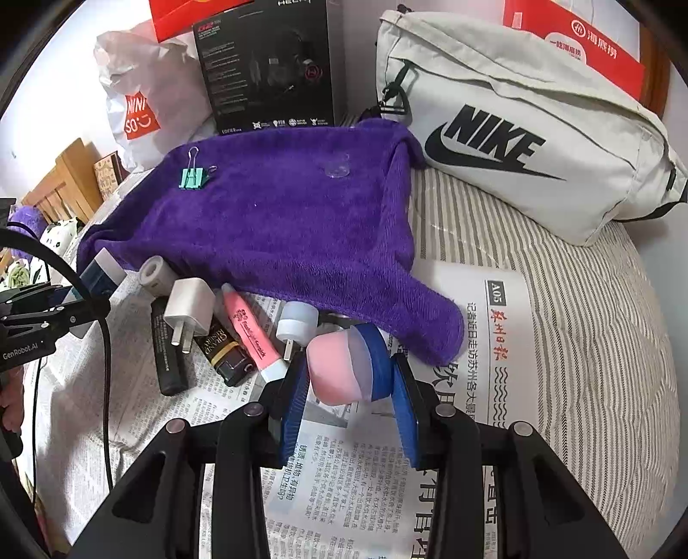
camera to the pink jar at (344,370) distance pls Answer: 10.8cm.
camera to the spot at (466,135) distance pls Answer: 20.1cm.
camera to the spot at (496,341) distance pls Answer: 14.8cm.
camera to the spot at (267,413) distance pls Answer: 7.4cm.
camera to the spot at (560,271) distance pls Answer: 18.4cm.
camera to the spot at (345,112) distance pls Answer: 37.0cm.
